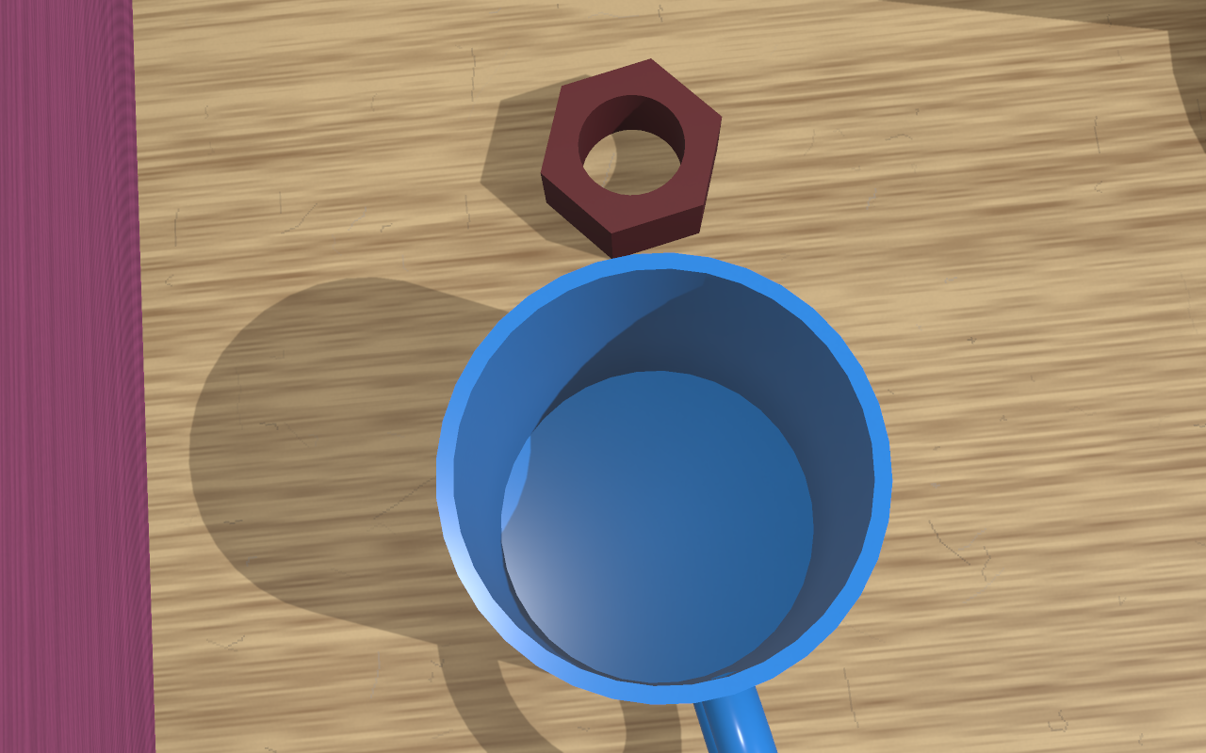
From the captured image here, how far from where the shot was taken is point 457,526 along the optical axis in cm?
22.5

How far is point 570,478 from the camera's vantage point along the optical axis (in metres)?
0.308

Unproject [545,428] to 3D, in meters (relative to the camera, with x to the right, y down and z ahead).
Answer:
(-0.014, 0.012, 0.311)

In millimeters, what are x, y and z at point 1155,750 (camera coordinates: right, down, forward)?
(123, 83, 295)

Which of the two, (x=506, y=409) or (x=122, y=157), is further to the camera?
(x=122, y=157)

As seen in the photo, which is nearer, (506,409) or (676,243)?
(506,409)

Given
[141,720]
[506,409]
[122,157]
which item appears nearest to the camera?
[506,409]

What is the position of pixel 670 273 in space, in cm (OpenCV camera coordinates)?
(1.2, -1.8, 23.7)

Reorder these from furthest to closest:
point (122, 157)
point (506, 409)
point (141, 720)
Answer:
point (122, 157), point (141, 720), point (506, 409)

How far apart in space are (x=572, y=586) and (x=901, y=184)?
127 millimetres

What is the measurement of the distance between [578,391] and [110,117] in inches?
5.12

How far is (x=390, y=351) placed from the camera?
1.050 feet

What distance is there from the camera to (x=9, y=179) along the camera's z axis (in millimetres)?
258

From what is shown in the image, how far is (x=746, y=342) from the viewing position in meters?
0.267

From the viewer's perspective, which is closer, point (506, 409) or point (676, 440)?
point (506, 409)

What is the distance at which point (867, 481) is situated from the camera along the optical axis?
9.15 inches

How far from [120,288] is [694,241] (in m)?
0.137

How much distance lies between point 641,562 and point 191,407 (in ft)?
0.374

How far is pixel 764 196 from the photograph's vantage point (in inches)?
12.84

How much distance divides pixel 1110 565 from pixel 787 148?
4.92 inches

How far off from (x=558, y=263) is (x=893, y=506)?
0.325ft

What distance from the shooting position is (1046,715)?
0.297 metres

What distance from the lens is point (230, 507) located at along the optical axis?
31.3 cm
